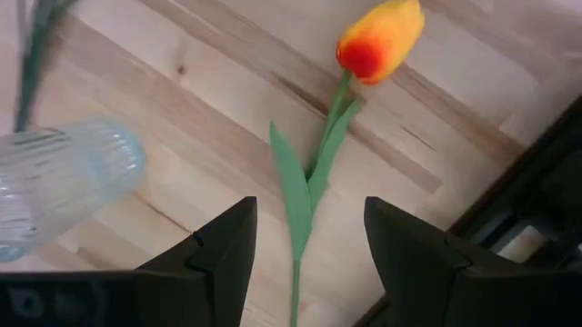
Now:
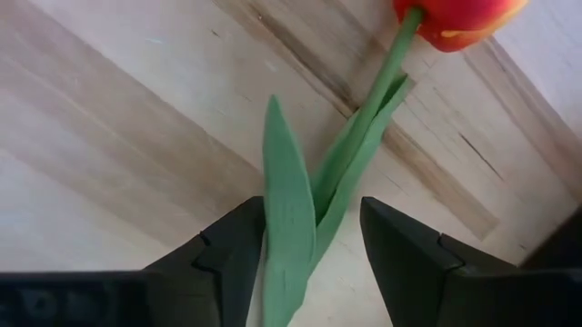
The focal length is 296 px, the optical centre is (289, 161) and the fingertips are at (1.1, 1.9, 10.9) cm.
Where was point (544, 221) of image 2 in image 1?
[478, 181]
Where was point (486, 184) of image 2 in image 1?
[428, 157]
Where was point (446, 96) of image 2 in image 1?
[387, 105]
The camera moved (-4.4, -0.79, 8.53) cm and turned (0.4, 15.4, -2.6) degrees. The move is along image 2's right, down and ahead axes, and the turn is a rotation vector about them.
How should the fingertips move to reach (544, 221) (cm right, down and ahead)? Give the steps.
In image 1: (478, 181)
Lens distortion: small
With the camera's turn undone = (478, 181) rotated by (-0.4, -15.4, 2.6) degrees = (380, 186)
Parallax in x = 380 - 544 = -164 px
Pixels from centre = 380 - 289 = 91 px
Depth = (focal length · move right - pixels from centre · move ahead) / parallax = (296 · (-4.4) - 91 · 8.53) / (-164) = (-1302.4 - 776.23) / (-164) = -2078.63 / (-164) = 12.7 cm
Right of the camera ≈ 11.1 cm
Down from the camera ≈ 2.6 cm
From the fingertips = (right, down, depth) - fingertips = (11.1, 2.6, 12.7) - (1.1, 1.9, 10.9) = (10.0, 0.7, 1.8) cm
Is that point where the fingertips would close? no
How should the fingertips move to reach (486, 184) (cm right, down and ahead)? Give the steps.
In image 1: (428, 157)
Lens distortion: small
With the camera's turn undone = (428, 157) rotated by (-0.4, -15.4, 2.6) degrees = (340, 163)
Parallax in x = 340 - 486 = -146 px
Pixels from centre = 340 - 289 = 51 px
Depth = (focal length · move right - pixels from centre · move ahead) / parallax = (296 · (-4.4) - 51 · 8.53) / (-146) = (-1302.4 - 435.03) / (-146) = -1737.43 / (-146) = 11.9 cm
Right of the camera = (x - centre x) · depth / focal length = (486 - 289) · 11.9 / 296 = 7.9 cm
Down from the camera = (y - centre y) · depth / focal length = (184 - 161) · 11.9 / 296 = 0.9 cm
From the fingertips = (right, down, depth) - fingertips = (7.9, 0.9, 11.9) - (1.1, 1.9, 10.9) = (6.8, -1.0, 1.0) cm
Is that point where the fingertips would close? no
